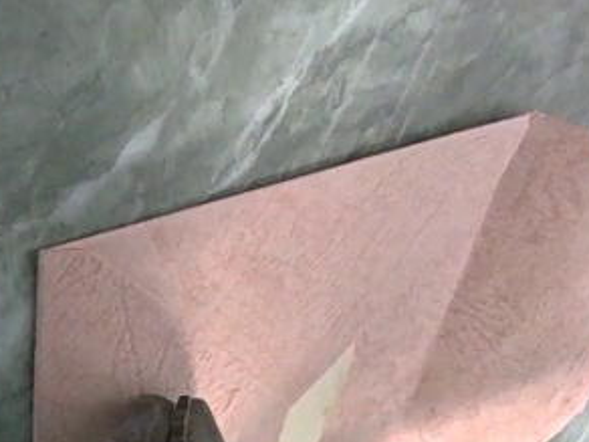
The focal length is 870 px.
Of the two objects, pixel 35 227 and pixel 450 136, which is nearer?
pixel 35 227

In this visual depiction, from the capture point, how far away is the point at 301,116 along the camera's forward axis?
134 mm

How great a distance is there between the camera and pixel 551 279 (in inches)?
8.87

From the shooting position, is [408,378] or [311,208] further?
[408,378]

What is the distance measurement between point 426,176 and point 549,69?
37 mm

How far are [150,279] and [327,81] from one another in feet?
0.13

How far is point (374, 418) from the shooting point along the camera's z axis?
21.4cm

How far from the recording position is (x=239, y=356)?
0.15 metres

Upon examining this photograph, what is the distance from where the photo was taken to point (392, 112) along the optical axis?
151 millimetres

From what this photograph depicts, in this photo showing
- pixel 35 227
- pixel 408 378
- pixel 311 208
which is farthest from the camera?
pixel 408 378

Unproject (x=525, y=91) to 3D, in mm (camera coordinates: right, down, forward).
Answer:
(45, -25, 180)

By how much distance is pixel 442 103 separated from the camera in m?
0.16

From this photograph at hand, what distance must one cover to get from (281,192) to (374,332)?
0.06 m

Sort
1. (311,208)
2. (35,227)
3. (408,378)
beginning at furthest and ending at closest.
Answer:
(408,378) > (311,208) > (35,227)

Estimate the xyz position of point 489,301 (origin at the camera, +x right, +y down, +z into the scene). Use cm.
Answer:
(4.6, 2.0, 21.3)

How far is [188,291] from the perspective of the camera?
0.446ft

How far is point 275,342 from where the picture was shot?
0.529 ft

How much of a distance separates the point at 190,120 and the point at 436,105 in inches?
2.26

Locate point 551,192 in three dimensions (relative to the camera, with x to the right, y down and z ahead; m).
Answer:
(0.057, -0.006, 0.204)

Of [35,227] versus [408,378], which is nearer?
[35,227]

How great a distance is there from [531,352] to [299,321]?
0.333ft

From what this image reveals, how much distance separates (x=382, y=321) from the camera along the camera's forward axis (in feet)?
0.61
